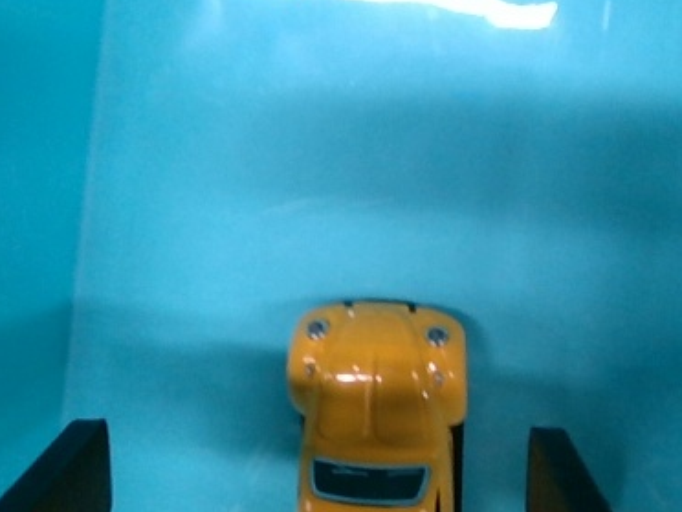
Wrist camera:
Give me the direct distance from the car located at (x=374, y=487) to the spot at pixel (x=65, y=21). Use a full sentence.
The car located at (x=374, y=487) and the spot at pixel (x=65, y=21) are 144 mm apart.
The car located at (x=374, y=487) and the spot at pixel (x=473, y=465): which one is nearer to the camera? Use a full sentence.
Weighing the car located at (x=374, y=487) against the spot at pixel (x=473, y=465) for camera distance, the nearer is the car located at (x=374, y=487).
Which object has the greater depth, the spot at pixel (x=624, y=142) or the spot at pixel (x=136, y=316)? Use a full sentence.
In this photo, of the spot at pixel (x=624, y=142) and the spot at pixel (x=136, y=316), the more distant one is the spot at pixel (x=136, y=316).
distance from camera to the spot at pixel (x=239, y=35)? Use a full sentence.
The camera depth at the spot at pixel (x=239, y=35) is 197 mm.
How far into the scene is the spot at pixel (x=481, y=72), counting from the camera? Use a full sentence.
The range from the camera to the spot at pixel (x=481, y=72) is 188 mm.
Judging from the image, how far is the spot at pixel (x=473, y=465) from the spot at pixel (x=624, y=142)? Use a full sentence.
Taking depth into account, the spot at pixel (x=473, y=465) and the spot at pixel (x=624, y=142) are 106 mm apart.
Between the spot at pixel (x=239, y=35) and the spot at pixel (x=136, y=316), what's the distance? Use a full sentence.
The real-world distance between the spot at pixel (x=239, y=35) and the spot at pixel (x=136, y=316) is approximately 93 mm.
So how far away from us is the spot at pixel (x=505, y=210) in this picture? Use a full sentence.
The picture puts the spot at pixel (x=505, y=210) at a depth of 197 mm.
